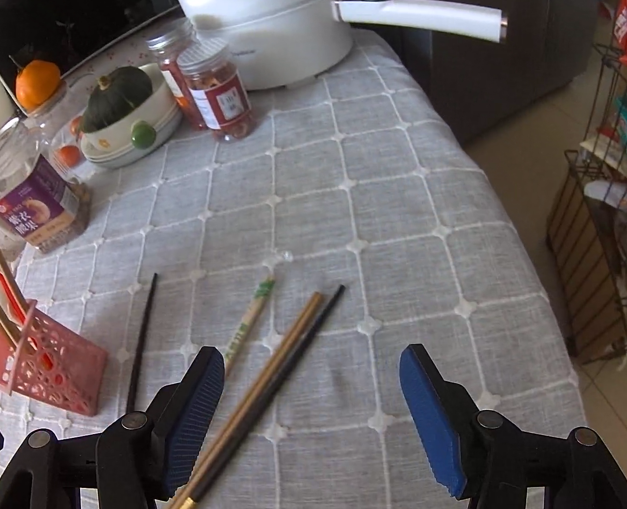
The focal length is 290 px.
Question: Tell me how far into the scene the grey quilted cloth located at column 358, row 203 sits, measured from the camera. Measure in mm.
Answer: 311

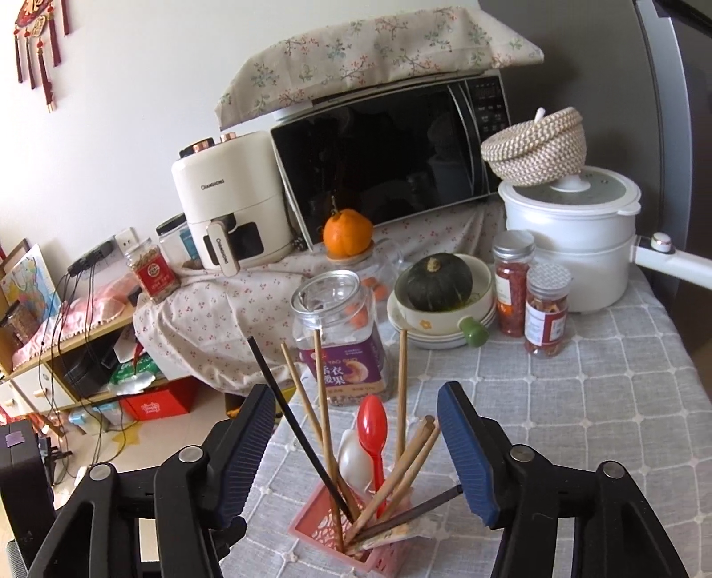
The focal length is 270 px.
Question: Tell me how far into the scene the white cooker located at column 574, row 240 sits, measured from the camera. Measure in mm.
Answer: 367

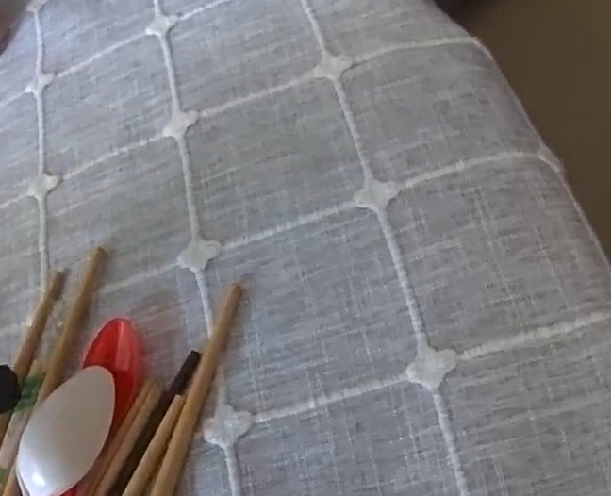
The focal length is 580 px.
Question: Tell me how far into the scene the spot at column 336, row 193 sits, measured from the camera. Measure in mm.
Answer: 269

